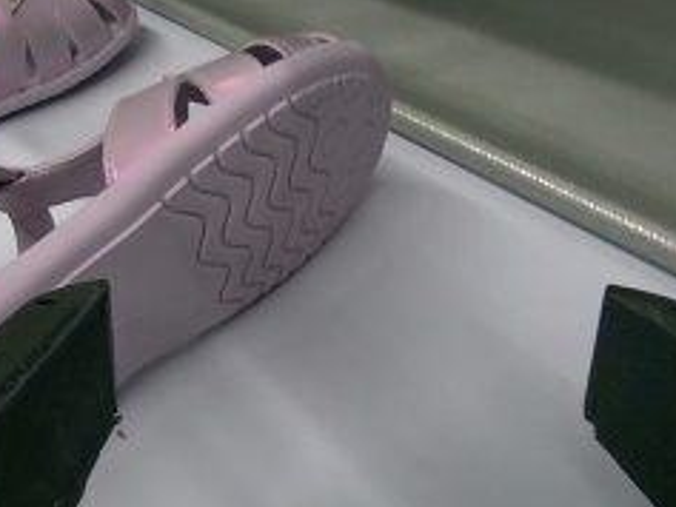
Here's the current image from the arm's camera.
**For this image, determine the depth of the surface at (366,289). (in millimeters) Answer in JSON.**
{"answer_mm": 185}

**Distance of the surface at (161,89) relative to the wavy sole at (278,189) in millimeters? Answer in JSON.**
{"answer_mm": 36}

